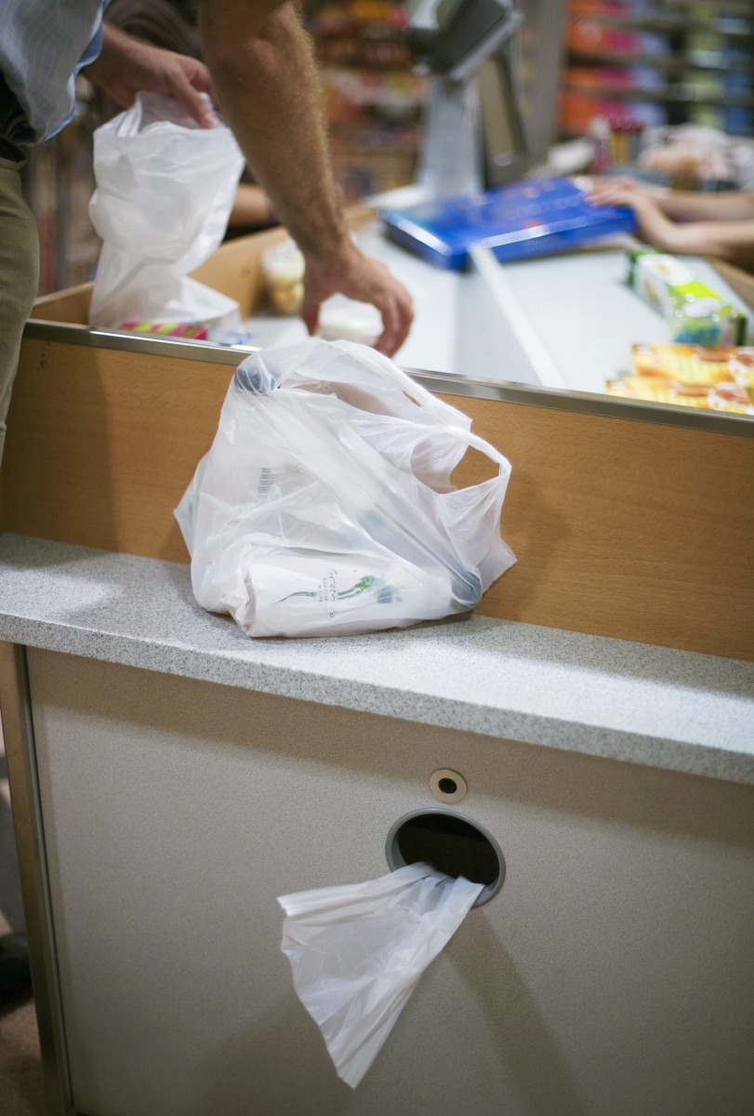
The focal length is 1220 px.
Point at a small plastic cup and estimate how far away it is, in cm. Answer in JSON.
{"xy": [284, 277], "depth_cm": 162.6}
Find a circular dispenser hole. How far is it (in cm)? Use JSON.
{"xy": [448, 848], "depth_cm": 102.1}
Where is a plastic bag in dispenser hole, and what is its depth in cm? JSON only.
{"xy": [369, 953], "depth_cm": 92.8}
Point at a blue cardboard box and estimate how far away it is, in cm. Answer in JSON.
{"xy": [504, 223], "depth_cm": 192.6}
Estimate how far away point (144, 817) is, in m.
1.014
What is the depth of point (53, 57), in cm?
89.7
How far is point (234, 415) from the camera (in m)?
0.895
